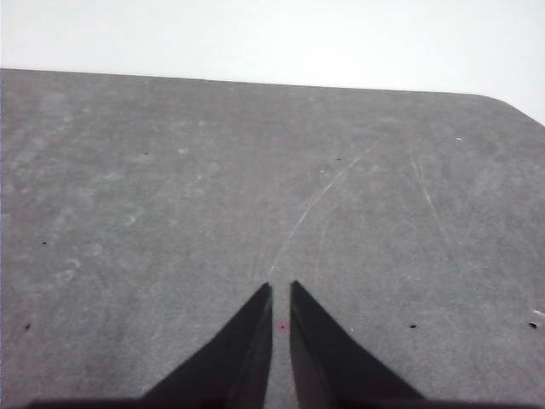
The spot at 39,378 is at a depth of 213 millimeters.
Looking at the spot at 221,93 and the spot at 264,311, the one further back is the spot at 221,93.
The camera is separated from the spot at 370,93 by 709 millimeters.
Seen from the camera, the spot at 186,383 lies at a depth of 71 millimeters.
